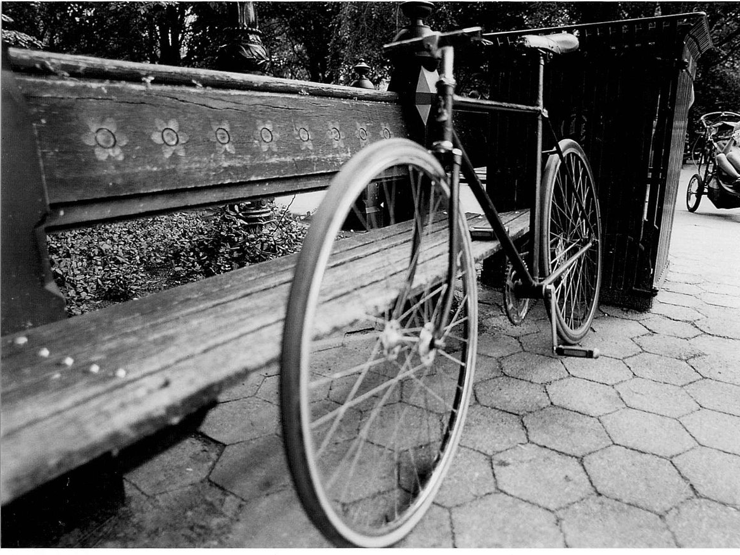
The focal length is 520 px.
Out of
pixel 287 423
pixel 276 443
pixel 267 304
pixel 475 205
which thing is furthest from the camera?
pixel 475 205

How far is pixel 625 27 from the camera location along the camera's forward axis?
9.64ft

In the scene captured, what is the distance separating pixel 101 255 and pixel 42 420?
10.8 ft

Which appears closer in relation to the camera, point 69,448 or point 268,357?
point 69,448

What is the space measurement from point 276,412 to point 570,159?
1.86m

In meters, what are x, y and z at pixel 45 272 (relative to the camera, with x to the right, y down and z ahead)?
(-0.79, -0.01, 1.27)

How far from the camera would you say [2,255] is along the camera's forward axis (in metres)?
1.19

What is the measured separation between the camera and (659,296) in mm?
3499

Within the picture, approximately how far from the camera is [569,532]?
1472 millimetres

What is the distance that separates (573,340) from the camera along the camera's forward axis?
8.49ft

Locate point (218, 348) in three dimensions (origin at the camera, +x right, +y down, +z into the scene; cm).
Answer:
(-31, 15, 107)

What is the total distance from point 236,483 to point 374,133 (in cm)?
154

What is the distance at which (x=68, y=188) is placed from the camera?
4.25 feet

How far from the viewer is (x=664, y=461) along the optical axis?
179 cm

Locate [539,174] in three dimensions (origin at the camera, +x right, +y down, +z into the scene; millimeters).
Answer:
(725, -438, 2241)

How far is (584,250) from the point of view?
104 inches

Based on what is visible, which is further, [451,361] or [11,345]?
[451,361]

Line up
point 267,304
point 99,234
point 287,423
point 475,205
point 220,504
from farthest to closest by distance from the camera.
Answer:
point 475,205 → point 99,234 → point 220,504 → point 267,304 → point 287,423

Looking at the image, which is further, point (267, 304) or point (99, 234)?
point (99, 234)

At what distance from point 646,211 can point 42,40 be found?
11.0 metres

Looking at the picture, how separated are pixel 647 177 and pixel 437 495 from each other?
2.32 m

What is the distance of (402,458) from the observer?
1.80 meters

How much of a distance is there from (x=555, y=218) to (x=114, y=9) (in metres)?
8.94
